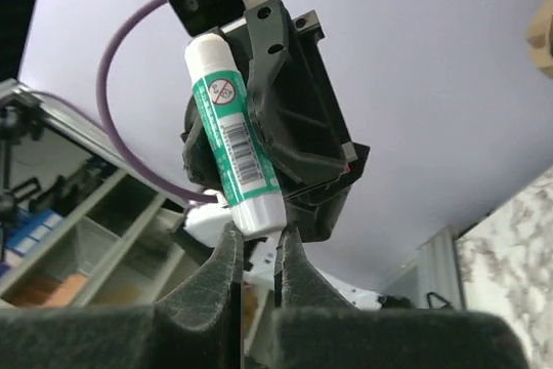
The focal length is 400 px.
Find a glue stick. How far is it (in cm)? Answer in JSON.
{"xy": [253, 193], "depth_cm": 13.6}
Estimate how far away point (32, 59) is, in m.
0.833
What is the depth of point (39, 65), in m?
0.834
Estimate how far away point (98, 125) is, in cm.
86.6
